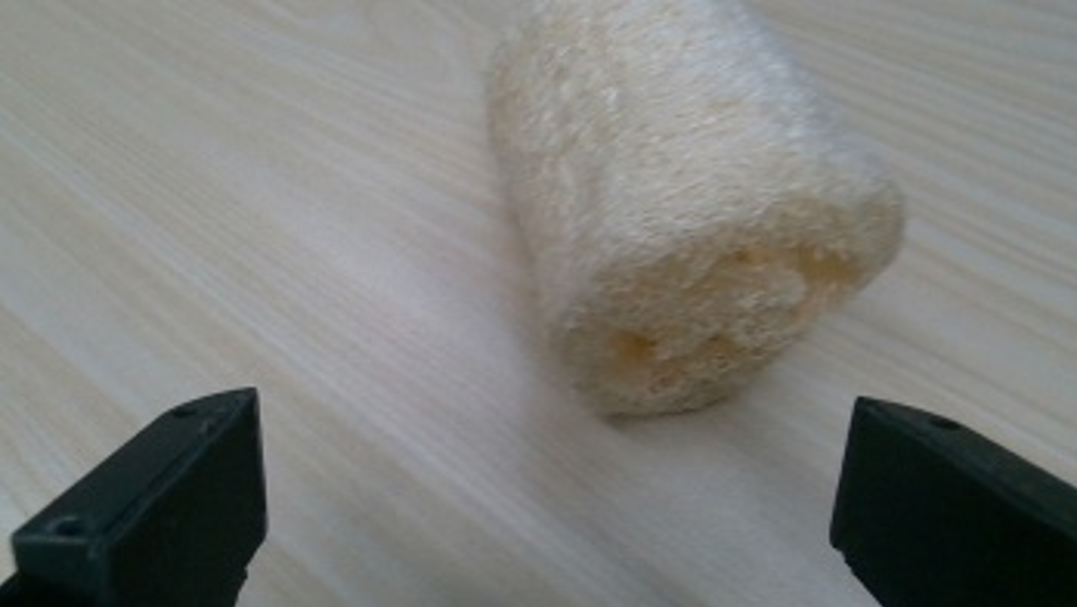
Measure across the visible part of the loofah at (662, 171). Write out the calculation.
Actual span ≈ 5.5 cm
Opposite edges: (531, 280), (794, 63)
Span in pixels = √((794 − 531)² + (280 − 63)²) = 341 px
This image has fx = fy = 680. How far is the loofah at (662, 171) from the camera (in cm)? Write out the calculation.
Depth = focal length × actual span / span in pixels = 680 × 5.5 / 341 = 11.0 cm
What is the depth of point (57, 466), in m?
0.145
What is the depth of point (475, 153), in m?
0.186
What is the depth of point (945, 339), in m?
0.157
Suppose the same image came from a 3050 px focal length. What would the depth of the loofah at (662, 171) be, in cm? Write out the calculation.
Depth = focal length × actual span / span in pixels = 3050 × 5.5 / 341 = 49.2 cm
